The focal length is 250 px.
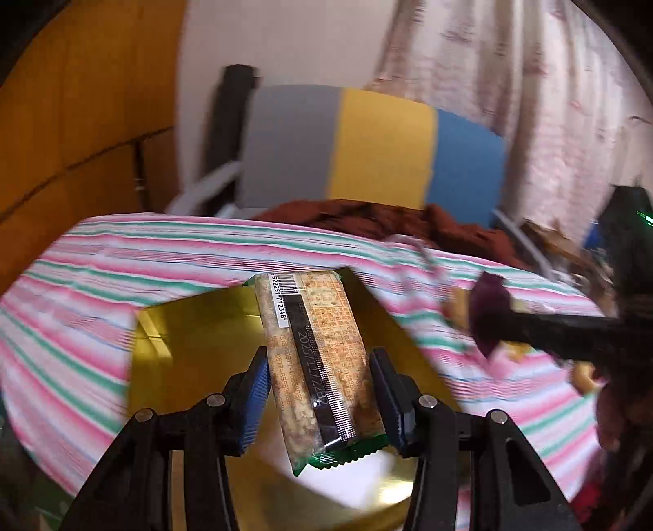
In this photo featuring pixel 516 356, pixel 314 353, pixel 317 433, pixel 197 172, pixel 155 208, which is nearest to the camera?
pixel 317 433

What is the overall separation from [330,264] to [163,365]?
0.961 ft

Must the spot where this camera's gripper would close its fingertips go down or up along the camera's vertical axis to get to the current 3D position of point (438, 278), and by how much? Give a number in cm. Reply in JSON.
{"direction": "up", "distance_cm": 4.7}

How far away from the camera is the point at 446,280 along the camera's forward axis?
39.6 cm

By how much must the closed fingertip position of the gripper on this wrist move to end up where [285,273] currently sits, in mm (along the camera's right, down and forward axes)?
(-19, -42, 10)

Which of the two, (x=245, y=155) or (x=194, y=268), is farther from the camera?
(x=245, y=155)

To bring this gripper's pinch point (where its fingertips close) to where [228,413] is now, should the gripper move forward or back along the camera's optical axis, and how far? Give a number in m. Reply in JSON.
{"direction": "back", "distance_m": 0.056}

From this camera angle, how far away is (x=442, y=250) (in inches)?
27.87

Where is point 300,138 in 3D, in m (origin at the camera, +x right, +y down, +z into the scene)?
(-0.076, -0.568, 0.850)

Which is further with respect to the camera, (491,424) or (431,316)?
(431,316)

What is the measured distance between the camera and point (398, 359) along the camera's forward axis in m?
0.25

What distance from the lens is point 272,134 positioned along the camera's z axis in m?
0.85

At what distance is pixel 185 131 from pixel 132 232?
1.02 metres

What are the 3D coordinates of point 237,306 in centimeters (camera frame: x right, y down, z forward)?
(-10.3, 2.6, 29.9)

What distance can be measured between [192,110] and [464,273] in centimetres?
145.1

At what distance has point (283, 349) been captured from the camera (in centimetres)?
11.2

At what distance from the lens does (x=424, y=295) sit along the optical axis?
37.1 centimetres

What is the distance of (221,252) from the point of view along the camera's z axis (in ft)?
1.35

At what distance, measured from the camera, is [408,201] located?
36.42 inches

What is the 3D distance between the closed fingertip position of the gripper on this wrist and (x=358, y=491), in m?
0.16

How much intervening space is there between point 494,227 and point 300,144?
920mm

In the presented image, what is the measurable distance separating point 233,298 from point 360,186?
78.8cm

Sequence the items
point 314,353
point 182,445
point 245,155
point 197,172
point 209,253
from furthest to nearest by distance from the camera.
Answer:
point 197,172 → point 245,155 → point 209,253 → point 314,353 → point 182,445

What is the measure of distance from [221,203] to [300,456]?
1146 millimetres

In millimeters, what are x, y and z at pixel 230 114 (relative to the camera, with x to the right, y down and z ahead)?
(-396, -756, 869)

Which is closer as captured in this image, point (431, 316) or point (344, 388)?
point (344, 388)

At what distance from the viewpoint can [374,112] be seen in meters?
0.79
